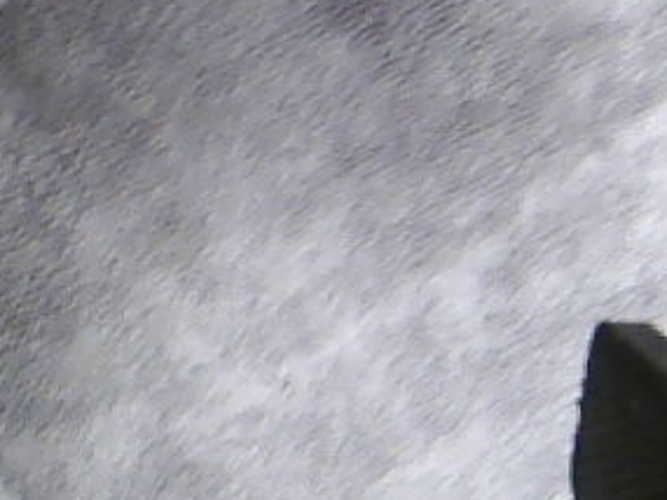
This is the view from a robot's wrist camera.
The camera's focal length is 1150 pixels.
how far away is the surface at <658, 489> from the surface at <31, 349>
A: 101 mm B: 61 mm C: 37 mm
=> A
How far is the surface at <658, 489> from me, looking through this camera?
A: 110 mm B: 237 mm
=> A
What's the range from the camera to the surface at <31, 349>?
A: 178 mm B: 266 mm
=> A
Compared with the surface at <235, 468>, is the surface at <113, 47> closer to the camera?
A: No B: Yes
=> B
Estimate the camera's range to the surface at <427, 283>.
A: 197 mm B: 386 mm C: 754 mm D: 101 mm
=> A
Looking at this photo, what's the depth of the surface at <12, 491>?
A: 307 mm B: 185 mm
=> B
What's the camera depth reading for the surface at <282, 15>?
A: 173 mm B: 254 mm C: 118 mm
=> A
